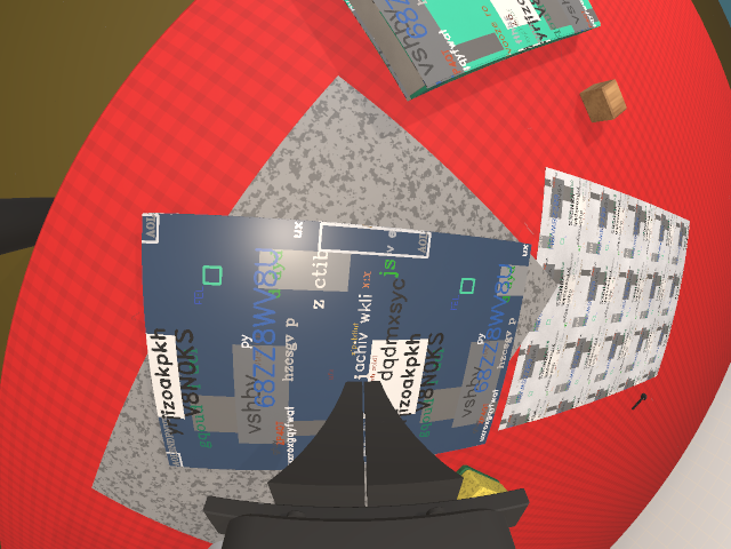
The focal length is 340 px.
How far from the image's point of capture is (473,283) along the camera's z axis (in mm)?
201

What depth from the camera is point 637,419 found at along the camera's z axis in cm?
34.4

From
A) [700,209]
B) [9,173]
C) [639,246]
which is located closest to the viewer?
[639,246]

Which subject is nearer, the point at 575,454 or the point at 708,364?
the point at 575,454

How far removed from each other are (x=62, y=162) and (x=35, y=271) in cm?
76.8

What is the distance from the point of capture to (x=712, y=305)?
0.374 metres

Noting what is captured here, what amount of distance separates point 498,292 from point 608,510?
591 mm

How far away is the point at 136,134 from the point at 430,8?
0.169m

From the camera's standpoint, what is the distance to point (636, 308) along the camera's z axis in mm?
281

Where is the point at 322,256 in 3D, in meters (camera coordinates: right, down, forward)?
(-0.022, -0.009, 0.173)

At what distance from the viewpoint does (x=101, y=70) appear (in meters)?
0.565

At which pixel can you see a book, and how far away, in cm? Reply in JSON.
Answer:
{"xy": [319, 326], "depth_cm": 18.0}

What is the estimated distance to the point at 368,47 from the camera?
166 millimetres

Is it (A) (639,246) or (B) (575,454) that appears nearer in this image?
(A) (639,246)

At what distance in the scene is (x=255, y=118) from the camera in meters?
0.159

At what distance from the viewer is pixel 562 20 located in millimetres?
165

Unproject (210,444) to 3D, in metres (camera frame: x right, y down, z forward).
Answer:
(-0.094, 0.103, 0.176)

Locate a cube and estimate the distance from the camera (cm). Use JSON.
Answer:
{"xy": [603, 101], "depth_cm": 19.3}

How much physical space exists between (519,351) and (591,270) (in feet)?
0.314
